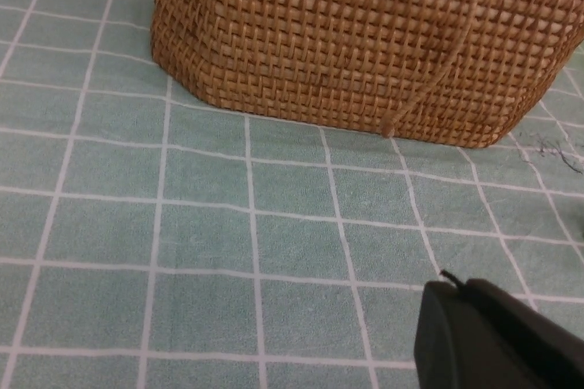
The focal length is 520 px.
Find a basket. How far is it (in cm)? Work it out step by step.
Pixel: (343, 47)
Endpoints: (153, 60), (568, 60)
Span in the image = 568 - 153 = 415 px
True span ~ 25.2 cm
Depth = focal length * true span / span in the image = 520 * 25.2 / 415 = 31.6 cm
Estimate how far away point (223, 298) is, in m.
0.226
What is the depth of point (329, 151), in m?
0.311
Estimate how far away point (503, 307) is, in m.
0.101
